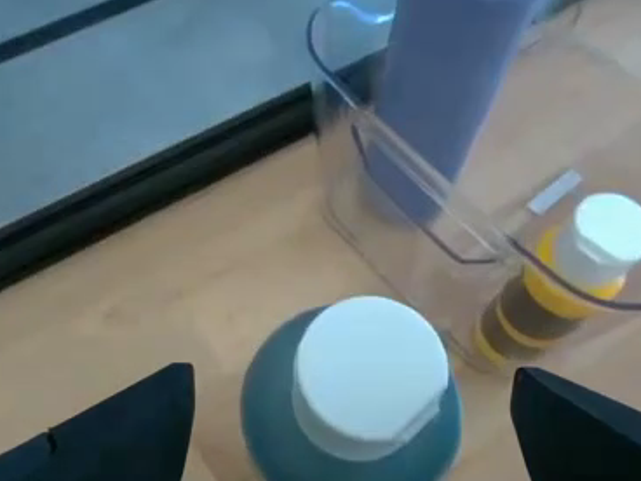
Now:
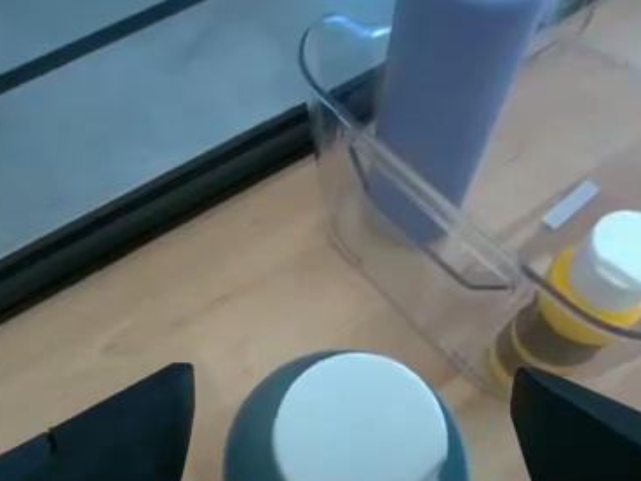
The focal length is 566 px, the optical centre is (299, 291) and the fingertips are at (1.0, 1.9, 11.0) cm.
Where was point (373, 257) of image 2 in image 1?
[367, 233]
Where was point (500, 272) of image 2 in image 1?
[490, 247]
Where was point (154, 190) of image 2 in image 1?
[147, 168]
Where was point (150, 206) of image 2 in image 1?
[143, 184]
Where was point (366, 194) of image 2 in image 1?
[366, 172]
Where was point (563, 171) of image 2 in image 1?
[549, 160]
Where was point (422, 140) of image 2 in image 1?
[420, 122]
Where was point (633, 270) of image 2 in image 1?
[611, 248]
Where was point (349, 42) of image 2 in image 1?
[353, 26]
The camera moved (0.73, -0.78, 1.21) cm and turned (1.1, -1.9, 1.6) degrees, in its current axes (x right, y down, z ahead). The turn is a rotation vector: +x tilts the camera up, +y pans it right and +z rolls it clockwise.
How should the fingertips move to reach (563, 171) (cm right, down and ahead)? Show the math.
In image 1: (549, 160)
Lens distortion: small
Without the rotation = (549, 160) rotated by (-1.1, 1.9, -1.6) degrees = (567, 162)
Shift in y = 162 - 171 = -9 px, too small to triangulate
Estimated depth ≈ 31.5 cm
Right of the camera = (x - centre x) · depth / focal length = (563 - 299) · 31.5 / 566 = 14.7 cm
Down from the camera = (y - centre y) · depth / focal length = (171 - 291) · 31.5 / 566 = -6.7 cm
From the fingertips = (right, down, depth) - fingertips = (14.7, -6.7, 31.5) - (1.0, 1.9, 11.0) = (13.7, -8.6, 20.5) cm
Between the fingers? no
